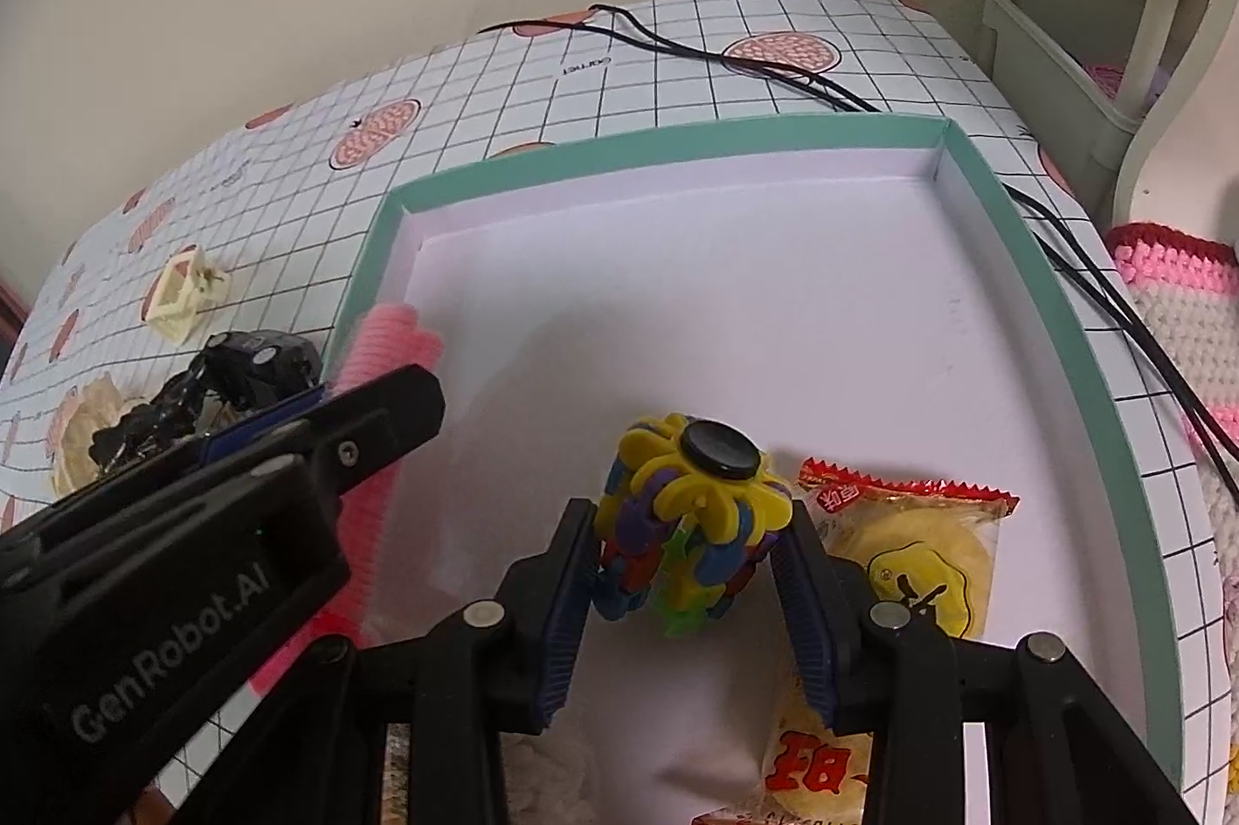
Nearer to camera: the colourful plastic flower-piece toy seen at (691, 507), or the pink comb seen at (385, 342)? The colourful plastic flower-piece toy.
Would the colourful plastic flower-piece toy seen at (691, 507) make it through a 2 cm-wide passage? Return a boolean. false
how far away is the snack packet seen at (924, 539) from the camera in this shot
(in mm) Maybe 102 mm.
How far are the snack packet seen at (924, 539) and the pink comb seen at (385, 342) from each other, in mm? It's about 133 mm.
